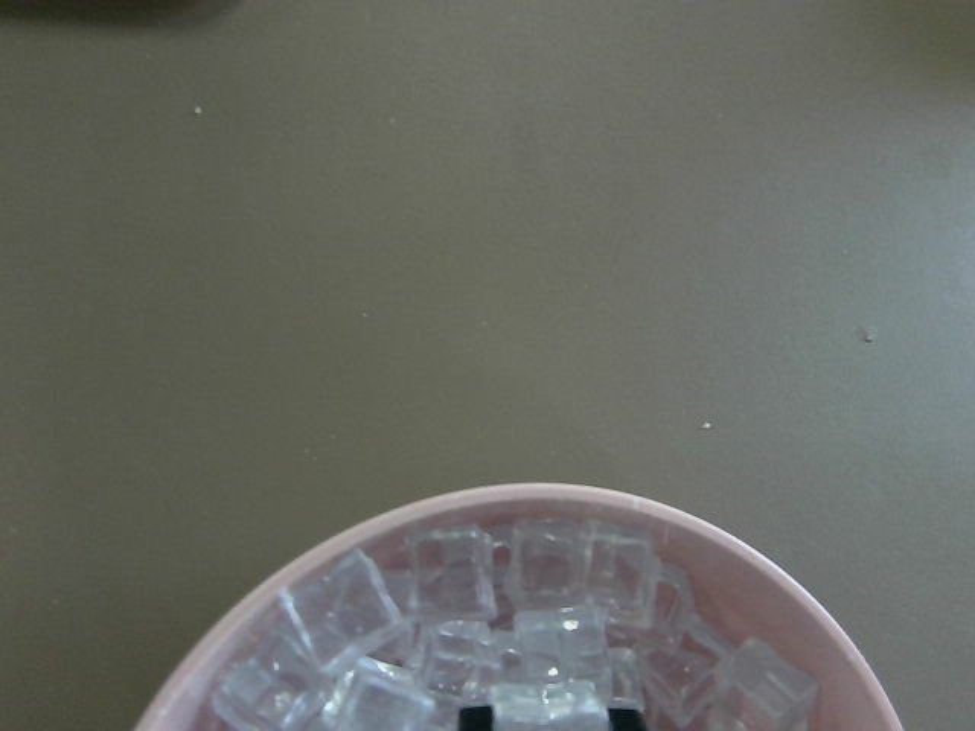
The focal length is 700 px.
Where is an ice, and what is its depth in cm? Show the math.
Pixel: (343, 616)
Endpoints: (300, 638), (384, 589)
Size in the image = √((384 - 300)² + (638 - 589)²) = 97 px
True size ≈ 2.4 cm
Distance = focal length × true size / size in the image = 700 × 2.4 / 97 = 17.3 cm
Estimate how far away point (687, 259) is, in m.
0.286
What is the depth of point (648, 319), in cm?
28.0
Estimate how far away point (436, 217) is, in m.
0.272
